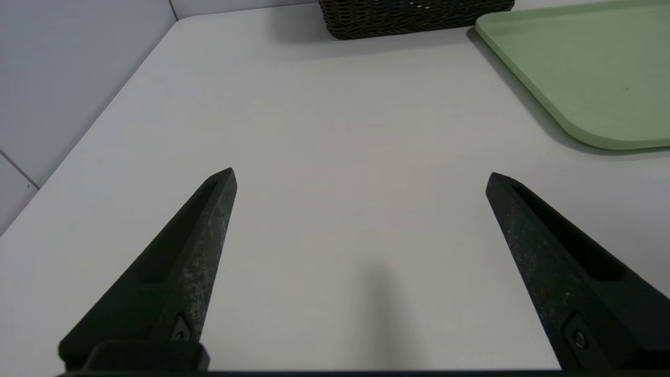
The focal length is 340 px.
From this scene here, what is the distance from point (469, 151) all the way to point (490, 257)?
0.10 metres

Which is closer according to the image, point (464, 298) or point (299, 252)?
point (464, 298)

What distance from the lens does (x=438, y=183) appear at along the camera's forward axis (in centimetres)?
23.8

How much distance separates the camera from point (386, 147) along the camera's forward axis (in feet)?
0.89

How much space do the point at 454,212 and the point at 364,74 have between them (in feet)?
0.68

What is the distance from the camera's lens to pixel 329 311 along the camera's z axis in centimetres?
17.8

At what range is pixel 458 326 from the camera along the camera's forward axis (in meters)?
0.17

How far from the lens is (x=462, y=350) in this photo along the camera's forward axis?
0.522ft

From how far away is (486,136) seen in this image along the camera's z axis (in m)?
0.27

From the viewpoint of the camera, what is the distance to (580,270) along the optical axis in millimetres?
76

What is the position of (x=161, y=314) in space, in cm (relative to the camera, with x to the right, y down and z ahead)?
(-3.4, 2.4, 6.5)

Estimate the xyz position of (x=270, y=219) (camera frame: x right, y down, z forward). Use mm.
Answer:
(-43, 19, 228)

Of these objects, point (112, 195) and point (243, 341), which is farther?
point (112, 195)

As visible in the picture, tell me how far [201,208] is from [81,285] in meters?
0.17

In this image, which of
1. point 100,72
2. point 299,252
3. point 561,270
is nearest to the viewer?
point 561,270

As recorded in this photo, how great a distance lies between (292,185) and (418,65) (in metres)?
0.22

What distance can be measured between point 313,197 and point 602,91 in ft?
0.90

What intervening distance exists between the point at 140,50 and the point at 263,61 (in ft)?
0.59

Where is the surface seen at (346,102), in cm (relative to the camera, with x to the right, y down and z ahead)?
(1.2, -8.4, 32.4)

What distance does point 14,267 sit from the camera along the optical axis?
218mm

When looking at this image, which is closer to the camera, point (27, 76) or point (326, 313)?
point (326, 313)

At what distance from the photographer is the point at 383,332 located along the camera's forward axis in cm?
16.8

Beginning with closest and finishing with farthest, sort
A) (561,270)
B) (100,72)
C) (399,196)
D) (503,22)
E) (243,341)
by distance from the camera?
(561,270) < (243,341) < (399,196) < (100,72) < (503,22)
